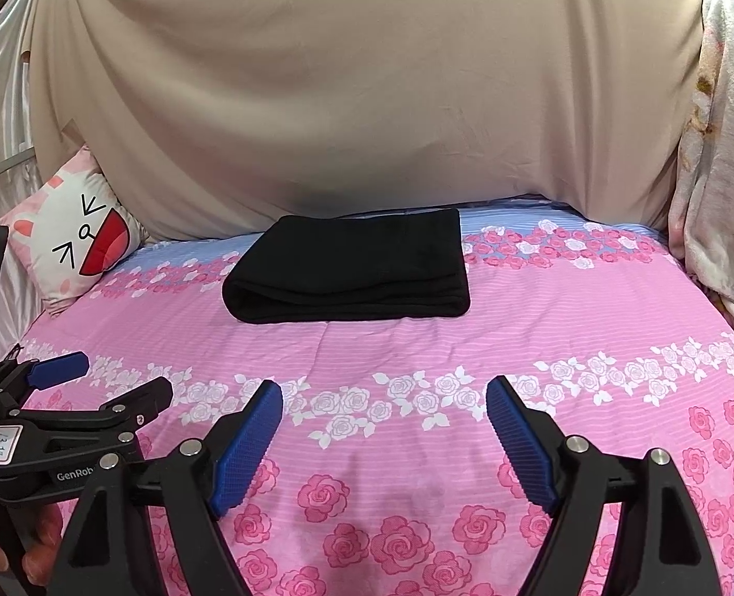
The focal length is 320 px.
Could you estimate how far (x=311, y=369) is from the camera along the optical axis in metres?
0.279

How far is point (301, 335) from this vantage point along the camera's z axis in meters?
0.322

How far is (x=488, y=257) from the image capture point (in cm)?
43.4

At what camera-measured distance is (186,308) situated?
15.66 inches

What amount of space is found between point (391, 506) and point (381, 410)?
0.257 ft

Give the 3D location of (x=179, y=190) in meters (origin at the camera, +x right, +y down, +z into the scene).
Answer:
(-0.416, -0.235, 0.589)

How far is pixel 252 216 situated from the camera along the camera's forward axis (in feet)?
2.045

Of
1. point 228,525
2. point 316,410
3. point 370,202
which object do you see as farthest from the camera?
point 370,202

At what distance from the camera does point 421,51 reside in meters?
0.342

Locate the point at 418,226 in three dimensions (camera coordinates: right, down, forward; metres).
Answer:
(0.063, -0.087, 0.381)

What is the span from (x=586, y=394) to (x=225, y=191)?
665 millimetres

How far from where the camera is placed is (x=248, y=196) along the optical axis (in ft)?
1.890

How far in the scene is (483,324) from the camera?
0.314m

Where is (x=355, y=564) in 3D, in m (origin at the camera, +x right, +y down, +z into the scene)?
(-0.009, 0.168, 0.149)

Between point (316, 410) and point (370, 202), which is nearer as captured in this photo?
point (316, 410)

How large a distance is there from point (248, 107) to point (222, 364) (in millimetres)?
392

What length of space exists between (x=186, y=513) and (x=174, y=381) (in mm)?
272

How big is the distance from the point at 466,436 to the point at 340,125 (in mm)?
439

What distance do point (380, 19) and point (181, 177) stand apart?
505mm

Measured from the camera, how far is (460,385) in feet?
0.812

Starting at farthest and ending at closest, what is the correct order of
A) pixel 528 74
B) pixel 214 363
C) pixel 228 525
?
pixel 528 74
pixel 214 363
pixel 228 525

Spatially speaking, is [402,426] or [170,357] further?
[170,357]

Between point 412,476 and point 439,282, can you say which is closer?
point 412,476
